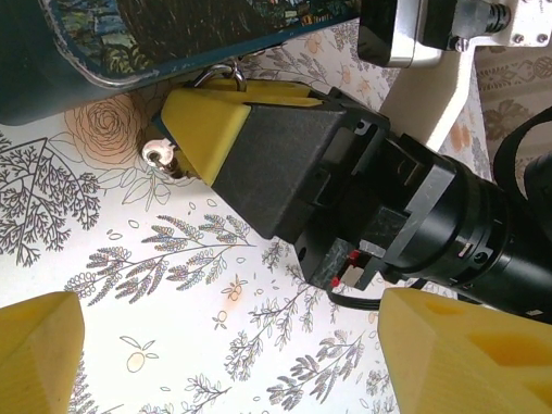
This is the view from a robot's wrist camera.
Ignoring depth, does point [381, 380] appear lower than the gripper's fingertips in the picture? Yes.
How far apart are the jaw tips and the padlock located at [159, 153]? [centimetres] Close to 11.1 centimetres.
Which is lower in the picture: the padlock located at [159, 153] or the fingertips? In the picture, the fingertips appear lower than the padlock located at [159, 153].
